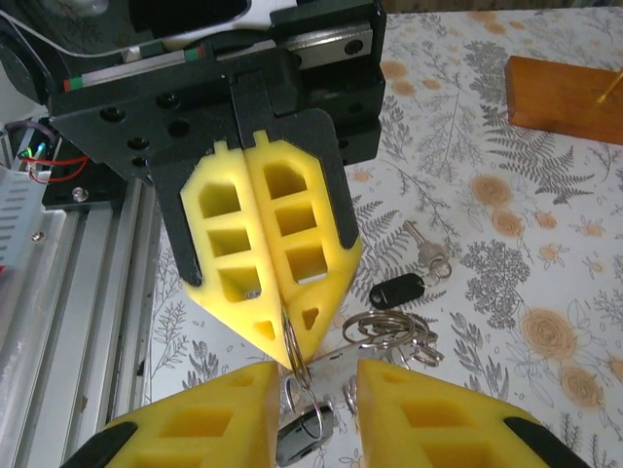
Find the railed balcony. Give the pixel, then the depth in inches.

I don't see any railed balcony in this image.

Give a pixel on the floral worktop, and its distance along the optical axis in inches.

[506, 245], 13.6 in

